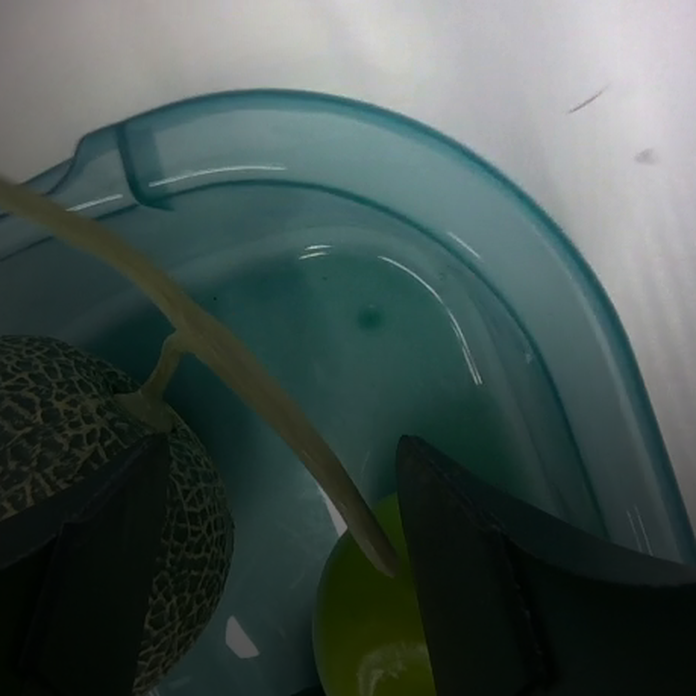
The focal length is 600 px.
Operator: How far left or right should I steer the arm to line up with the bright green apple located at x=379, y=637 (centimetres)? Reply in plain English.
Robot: Something like 2.6 centimeters to the right.
